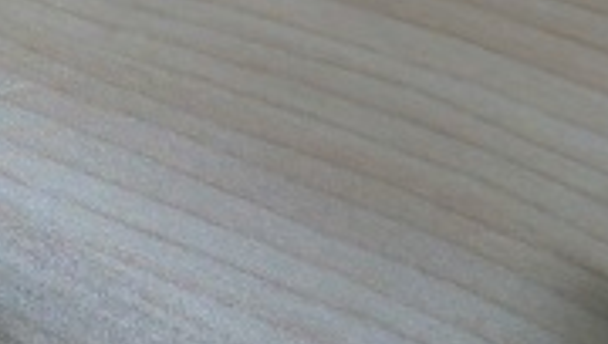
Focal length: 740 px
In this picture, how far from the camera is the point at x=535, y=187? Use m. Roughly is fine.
roughly 0.11 meters
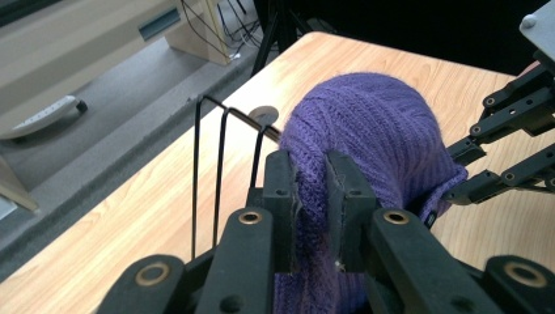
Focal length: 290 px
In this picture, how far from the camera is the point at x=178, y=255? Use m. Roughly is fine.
roughly 0.31 meters
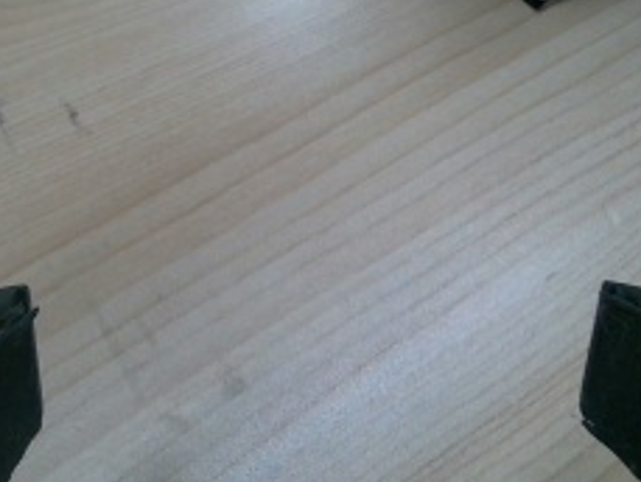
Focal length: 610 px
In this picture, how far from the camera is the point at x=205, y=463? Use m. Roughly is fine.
roughly 0.13 meters
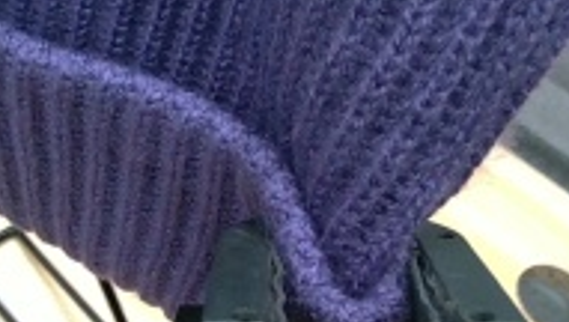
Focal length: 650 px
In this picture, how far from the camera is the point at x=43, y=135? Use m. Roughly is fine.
roughly 0.13 meters
